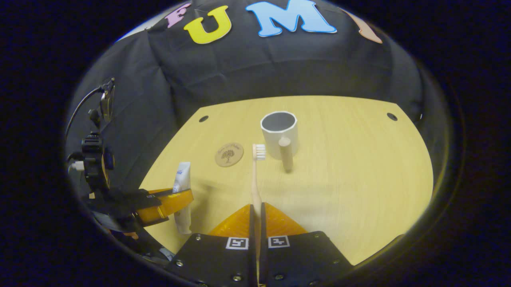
<question>Any idea how wide the coaster is? [inches] Leave out the unit.</question>
<answer>3.5</answer>
<question>Can you tell me which is farther away, the coaster or the toothpaste?</question>
<answer>coaster</answer>
